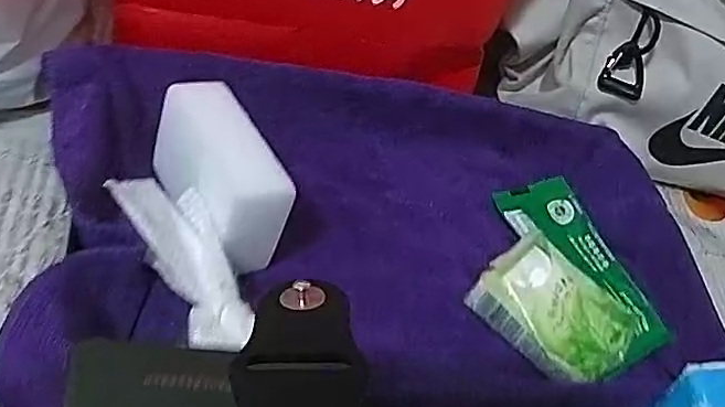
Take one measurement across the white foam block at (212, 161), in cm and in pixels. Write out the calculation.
Physical size ≈ 8.8 cm
Endpoints: (165, 94), (274, 250)
Apparent size = √((274 - 165)² + (250 - 94)²) = 190 px
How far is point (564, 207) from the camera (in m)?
0.38
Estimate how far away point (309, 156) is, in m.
0.37
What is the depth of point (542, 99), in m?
0.43
